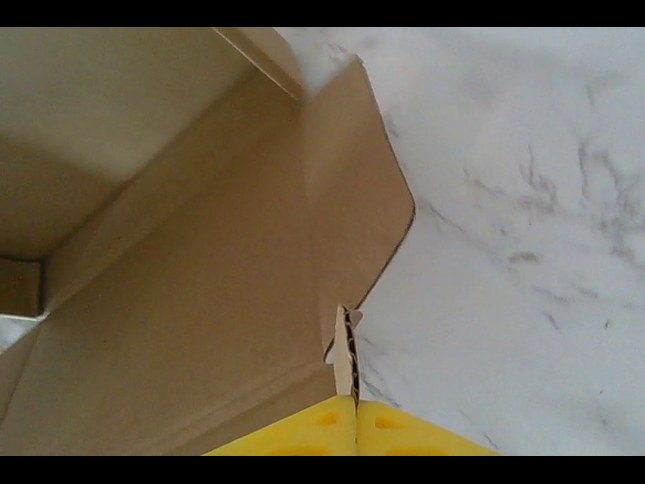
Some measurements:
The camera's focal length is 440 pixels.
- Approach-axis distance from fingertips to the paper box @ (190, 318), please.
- About 0.141 m
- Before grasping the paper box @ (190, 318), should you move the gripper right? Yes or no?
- No
